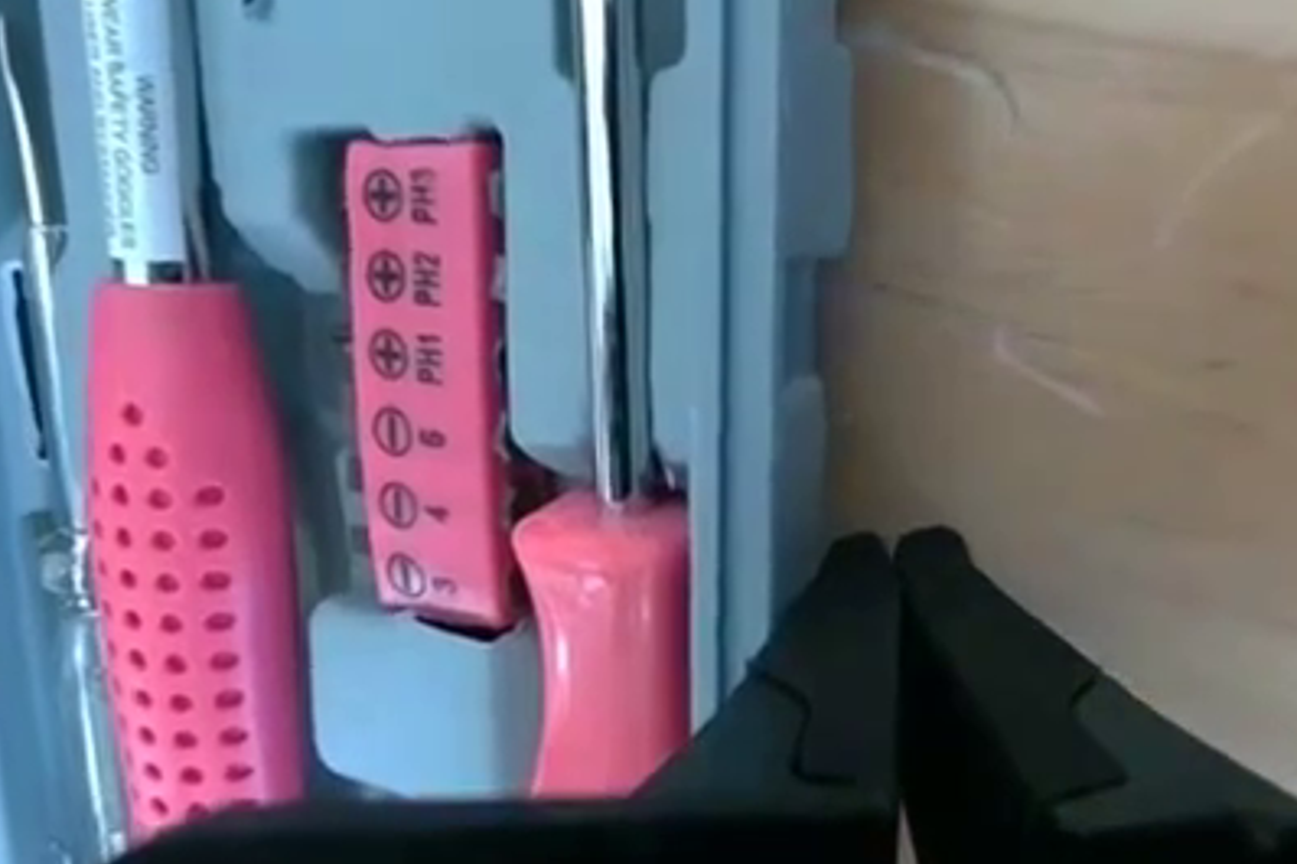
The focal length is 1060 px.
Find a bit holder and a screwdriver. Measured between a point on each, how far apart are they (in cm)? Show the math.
Bit holder: at (422, 370), depth ≈ 10.1 cm
Screwdriver: at (597, 324), depth ≈ 9.5 cm
Offset across the image ≈ 1.9 cm
Depth offset = 10.1 − 9.5 = 0.6 cm
Distance = √(offset across the image² + depth offset²) = √(1.9² + 0.6²) = 2.0 cm
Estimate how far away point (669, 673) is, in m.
0.10
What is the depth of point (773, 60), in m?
0.09
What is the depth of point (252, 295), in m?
0.11
